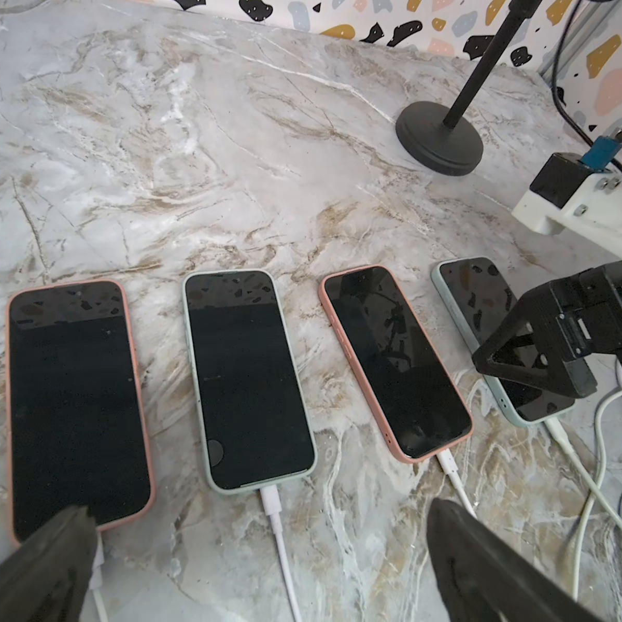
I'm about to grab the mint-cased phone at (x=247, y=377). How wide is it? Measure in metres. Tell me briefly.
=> Looks like 0.071 metres.
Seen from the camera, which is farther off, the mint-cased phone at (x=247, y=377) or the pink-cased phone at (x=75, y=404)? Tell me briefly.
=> The farther one is the mint-cased phone.
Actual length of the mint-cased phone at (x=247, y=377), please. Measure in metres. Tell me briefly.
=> Estimated 0.146 metres.
